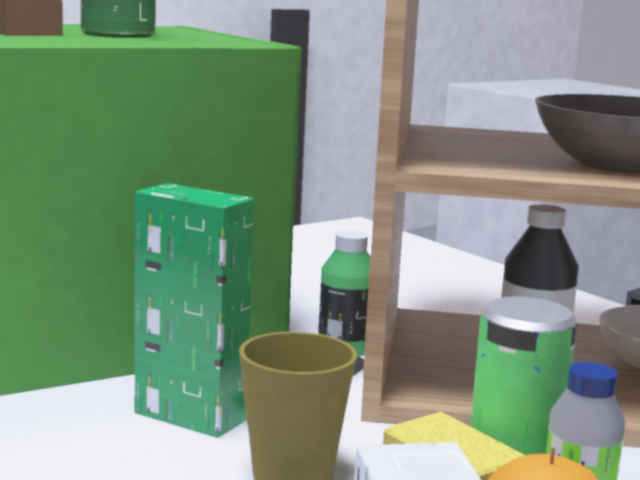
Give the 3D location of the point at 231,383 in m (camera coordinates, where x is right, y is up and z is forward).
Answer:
(-0.067, -0.108, 0.800)

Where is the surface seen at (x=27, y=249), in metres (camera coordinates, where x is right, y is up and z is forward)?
(-0.230, -0.007, 0.836)

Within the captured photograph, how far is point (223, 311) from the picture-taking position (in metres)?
0.77

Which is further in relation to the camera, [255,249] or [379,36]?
[379,36]

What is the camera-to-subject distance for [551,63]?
5.67 meters

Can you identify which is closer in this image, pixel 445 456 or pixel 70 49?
pixel 445 456

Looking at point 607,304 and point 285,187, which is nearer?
point 285,187

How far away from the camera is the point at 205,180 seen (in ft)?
2.95

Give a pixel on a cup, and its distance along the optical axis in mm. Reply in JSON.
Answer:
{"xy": [295, 403], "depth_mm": 692}

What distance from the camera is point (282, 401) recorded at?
69.3cm

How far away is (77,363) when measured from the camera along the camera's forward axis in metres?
0.88

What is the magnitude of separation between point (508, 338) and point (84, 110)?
1.219 ft

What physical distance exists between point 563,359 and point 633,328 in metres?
0.29

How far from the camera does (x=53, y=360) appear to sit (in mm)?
870

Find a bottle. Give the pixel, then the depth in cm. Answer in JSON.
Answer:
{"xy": [589, 421], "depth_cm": 66.9}

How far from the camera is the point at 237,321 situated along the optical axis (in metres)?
0.79

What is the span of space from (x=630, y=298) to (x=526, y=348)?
47.08 inches

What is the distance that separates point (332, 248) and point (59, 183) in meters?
0.56

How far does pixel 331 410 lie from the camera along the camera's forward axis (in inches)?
27.72
